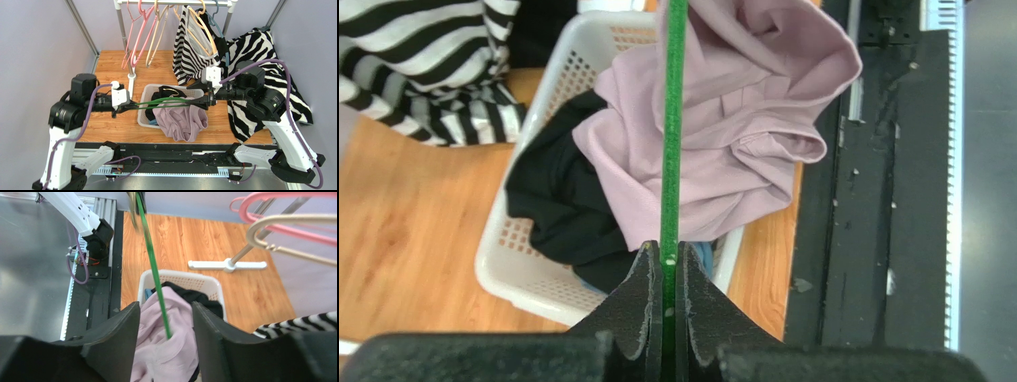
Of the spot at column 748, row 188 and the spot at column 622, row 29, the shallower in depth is the spot at column 748, row 188.
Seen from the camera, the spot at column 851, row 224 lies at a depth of 48.9cm.
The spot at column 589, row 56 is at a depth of 55.6cm.
